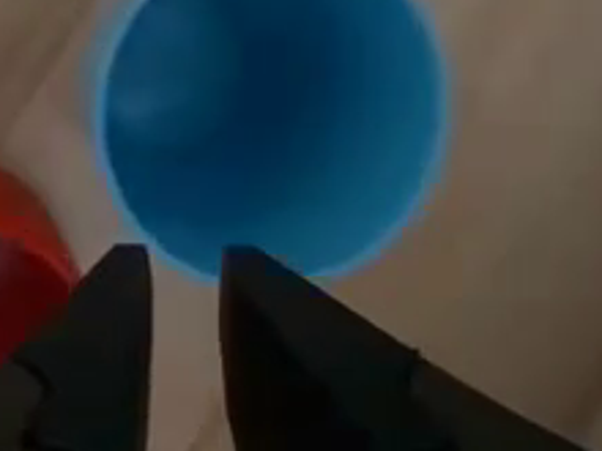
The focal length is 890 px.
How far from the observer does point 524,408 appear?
368 mm

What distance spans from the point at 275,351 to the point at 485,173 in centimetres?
26.1

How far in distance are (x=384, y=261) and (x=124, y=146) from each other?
0.105 m

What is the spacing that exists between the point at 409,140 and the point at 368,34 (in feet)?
0.100

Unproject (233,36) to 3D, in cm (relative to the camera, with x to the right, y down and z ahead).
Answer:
(-2.1, -5.9, 27.8)

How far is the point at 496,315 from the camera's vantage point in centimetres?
35.2

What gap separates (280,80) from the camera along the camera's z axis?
0.873 ft

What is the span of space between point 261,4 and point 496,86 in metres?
0.106

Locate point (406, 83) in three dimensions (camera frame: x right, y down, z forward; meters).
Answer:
(0.024, -0.033, 0.214)

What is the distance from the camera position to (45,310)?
0.927ft

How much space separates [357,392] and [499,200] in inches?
10.92

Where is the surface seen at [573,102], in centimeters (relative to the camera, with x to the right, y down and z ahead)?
(9.6, -4.5, 34.2)

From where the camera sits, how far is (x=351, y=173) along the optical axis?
0.225 meters

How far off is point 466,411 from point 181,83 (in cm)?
22.3

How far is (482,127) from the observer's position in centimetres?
33.1

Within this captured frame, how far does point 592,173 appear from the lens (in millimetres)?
353

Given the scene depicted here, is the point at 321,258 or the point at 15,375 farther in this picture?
the point at 321,258

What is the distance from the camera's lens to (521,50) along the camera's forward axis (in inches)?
12.96

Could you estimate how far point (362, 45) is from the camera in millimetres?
226

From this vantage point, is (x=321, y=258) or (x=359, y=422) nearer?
(x=359, y=422)
